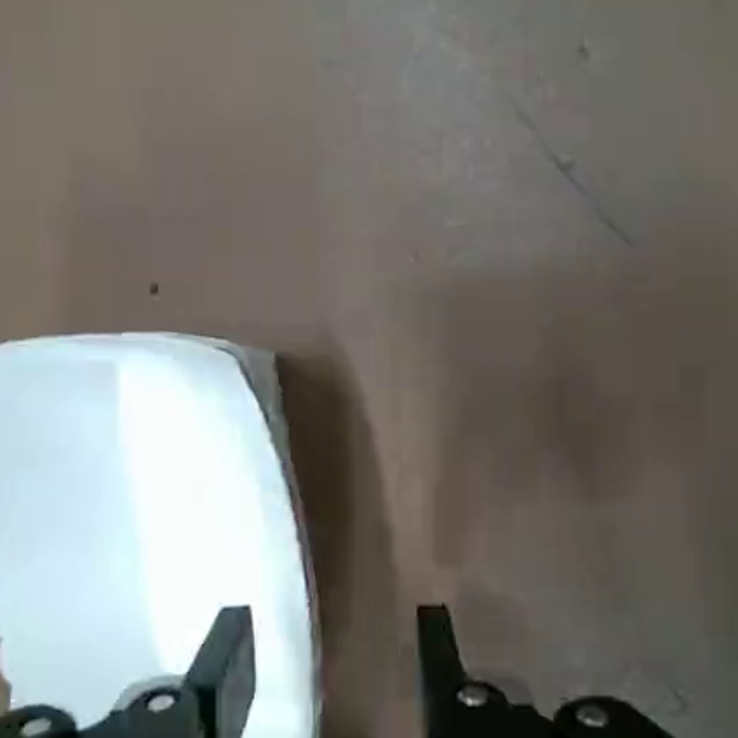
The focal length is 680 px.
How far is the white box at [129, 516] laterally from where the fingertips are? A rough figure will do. left 0.05 m
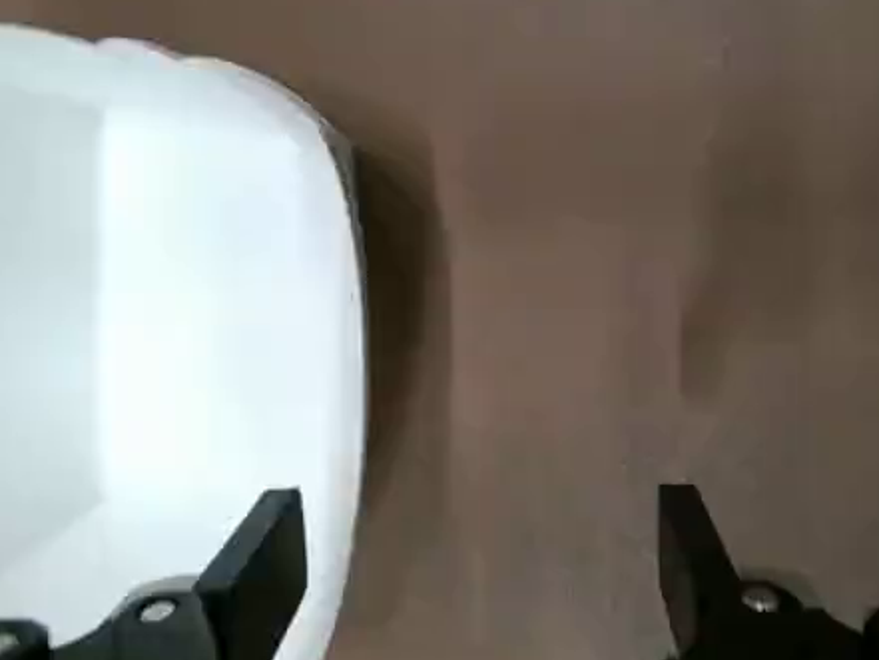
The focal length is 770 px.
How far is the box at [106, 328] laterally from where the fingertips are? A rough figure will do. left 0.10 m
